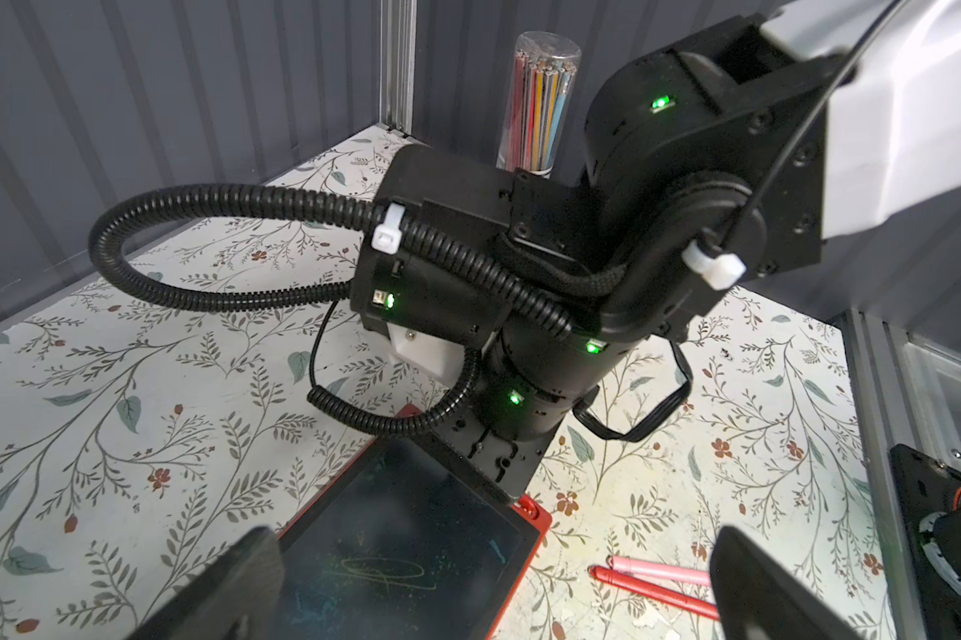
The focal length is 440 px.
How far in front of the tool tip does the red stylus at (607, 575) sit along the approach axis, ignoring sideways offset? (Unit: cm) About 13.1 centimetres.
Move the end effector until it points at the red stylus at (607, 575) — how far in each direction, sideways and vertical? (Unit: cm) Right 8.1 centimetres / down 21.4 centimetres.
